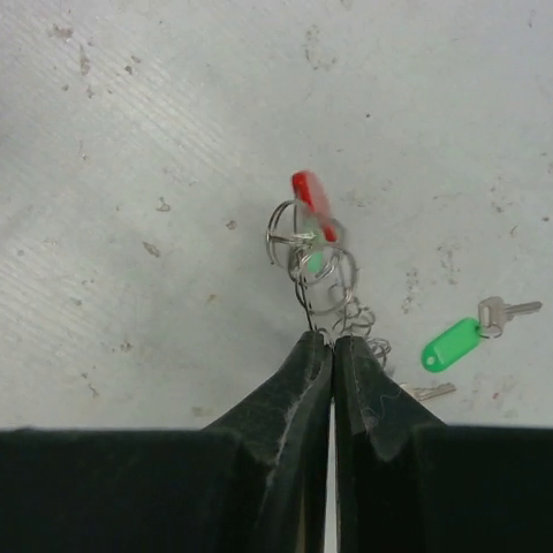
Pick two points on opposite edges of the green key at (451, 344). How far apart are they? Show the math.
True size ≈ 4.9 cm
Edges: (423, 366), (479, 325)
Size in the image = sqrt((479 - 423)^2 + (366 - 325)^2) = 69 px
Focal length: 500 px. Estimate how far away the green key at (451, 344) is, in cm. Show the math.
Depth = focal length * true size / size in the image = 500 * 4.9 / 69 = 35.5 cm
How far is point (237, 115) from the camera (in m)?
0.275
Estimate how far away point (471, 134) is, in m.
0.327
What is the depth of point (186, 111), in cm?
26.5
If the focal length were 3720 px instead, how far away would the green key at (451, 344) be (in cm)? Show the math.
Depth = focal length * true size / size in the image = 3720 * 4.9 / 69 = 264.2 cm
